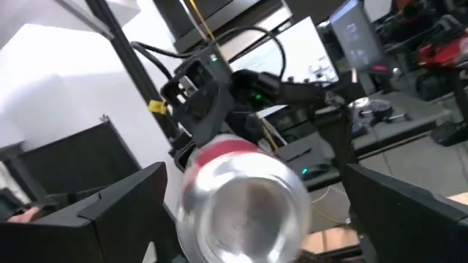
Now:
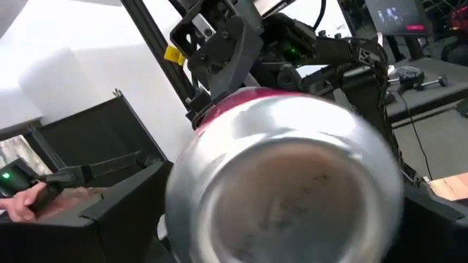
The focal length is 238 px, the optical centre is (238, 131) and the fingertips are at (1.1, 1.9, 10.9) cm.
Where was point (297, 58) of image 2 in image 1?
[262, 103]
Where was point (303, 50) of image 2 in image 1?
[268, 96]
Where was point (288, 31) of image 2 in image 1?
[253, 83]
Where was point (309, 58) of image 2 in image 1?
[273, 102]
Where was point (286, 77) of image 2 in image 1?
[251, 123]
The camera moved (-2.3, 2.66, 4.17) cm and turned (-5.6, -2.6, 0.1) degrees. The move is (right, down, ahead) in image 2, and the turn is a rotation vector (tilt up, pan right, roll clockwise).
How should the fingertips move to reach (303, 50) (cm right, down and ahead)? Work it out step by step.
Match in image 1: (268, 96)
Lens distortion: small
Without the rotation = (268, 96) rotated by (5.6, 2.6, -0.1) degrees = (280, 71)
Shift in x = 280 - 303 = -23 px
Pixels from centre = 280 - 238 = 42 px
Depth = (focal length * move right - pixels from centre * move ahead) / shift = (238 * (-2.3) - 42 * 4.17) / (-23) = (-547.4 - 175.14) / (-23) = -722.54 / (-23) = 31.4 cm
Right of the camera: about 8.7 cm
Down from the camera: about -10.8 cm
Offset = (right, down, depth) - fingertips = (8.7, -10.8, 31.4) - (1.1, 1.9, 10.9) = (7.6, -12.7, 20.5) cm
Would the fingertips close on that exact spot? no
